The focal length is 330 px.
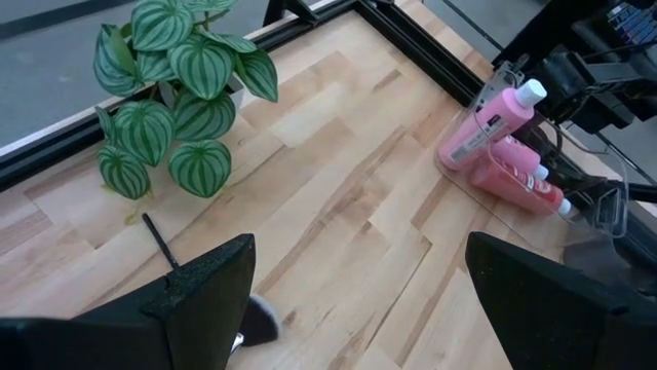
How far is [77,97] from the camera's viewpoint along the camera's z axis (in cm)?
126.9

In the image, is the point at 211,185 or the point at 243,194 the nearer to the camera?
the point at 211,185

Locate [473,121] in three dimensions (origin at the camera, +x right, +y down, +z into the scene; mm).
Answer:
(195, -91, 454)

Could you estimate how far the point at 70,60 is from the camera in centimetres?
132.2

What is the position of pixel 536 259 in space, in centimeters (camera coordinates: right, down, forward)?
(5.1, 1.8, 8.3)

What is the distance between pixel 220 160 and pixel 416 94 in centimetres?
38.3

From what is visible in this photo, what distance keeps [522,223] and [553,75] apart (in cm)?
22.5

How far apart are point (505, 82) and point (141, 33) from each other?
53.4 centimetres

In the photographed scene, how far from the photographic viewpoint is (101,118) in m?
0.30

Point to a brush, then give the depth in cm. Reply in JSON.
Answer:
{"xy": [159, 242], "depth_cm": 32.7}

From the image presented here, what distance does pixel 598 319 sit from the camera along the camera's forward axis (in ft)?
0.19

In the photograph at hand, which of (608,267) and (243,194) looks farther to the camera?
(608,267)

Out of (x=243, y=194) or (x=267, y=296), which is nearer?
(x=267, y=296)

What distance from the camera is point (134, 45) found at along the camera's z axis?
29.4cm

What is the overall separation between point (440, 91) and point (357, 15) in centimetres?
20.7

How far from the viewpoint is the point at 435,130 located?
54.5 cm

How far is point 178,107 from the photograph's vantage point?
30.5 centimetres

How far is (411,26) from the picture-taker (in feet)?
2.04
